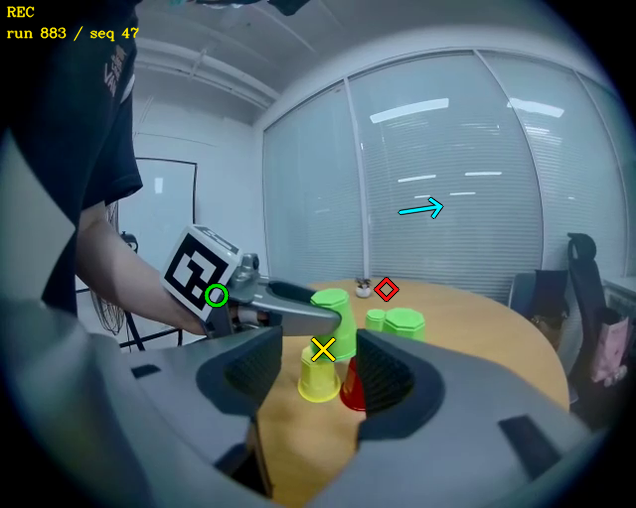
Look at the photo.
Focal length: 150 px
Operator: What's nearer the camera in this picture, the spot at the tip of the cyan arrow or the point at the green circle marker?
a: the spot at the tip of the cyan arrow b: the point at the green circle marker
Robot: b: the point at the green circle marker
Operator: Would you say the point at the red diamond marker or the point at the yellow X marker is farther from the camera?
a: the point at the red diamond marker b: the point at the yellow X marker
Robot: a: the point at the red diamond marker
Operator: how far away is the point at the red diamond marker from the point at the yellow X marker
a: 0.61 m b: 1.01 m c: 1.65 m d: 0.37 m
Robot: a: 0.61 m
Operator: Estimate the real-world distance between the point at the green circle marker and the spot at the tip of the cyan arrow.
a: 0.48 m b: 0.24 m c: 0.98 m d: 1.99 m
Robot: c: 0.98 m
